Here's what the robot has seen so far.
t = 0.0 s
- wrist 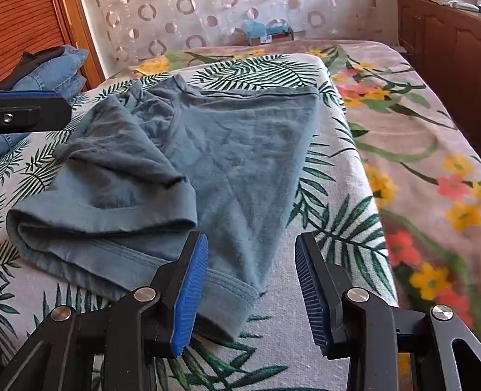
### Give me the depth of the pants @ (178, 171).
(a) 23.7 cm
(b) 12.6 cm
(a) 23.7 cm

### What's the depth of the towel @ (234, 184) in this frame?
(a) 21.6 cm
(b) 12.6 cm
(a) 21.6 cm

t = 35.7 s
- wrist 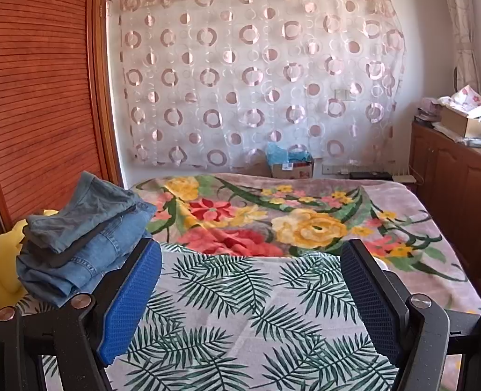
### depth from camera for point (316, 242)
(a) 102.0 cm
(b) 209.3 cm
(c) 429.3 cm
(a) 102.0 cm

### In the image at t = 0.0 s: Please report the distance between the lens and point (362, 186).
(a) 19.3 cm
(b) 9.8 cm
(a) 19.3 cm

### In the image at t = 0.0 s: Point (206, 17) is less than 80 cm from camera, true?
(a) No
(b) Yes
(a) No

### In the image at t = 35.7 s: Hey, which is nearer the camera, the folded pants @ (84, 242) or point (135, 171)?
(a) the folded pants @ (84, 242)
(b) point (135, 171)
(a) the folded pants @ (84, 242)

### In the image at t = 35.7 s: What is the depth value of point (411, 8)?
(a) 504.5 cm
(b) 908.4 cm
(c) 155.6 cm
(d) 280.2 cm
(c) 155.6 cm

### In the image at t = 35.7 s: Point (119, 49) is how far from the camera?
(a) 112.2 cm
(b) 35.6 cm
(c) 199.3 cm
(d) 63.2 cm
(c) 199.3 cm

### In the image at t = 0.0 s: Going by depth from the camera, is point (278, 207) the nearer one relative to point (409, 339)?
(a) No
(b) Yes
(a) No

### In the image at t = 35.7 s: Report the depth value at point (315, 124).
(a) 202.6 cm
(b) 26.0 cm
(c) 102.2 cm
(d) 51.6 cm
(a) 202.6 cm

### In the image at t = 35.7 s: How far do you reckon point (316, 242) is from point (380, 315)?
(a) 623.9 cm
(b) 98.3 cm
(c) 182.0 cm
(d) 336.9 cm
(b) 98.3 cm

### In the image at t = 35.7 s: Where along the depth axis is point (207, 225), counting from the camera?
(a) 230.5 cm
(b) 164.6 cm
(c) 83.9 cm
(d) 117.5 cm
(d) 117.5 cm

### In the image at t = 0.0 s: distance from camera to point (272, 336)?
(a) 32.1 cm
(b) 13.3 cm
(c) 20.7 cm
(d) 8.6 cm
(b) 13.3 cm

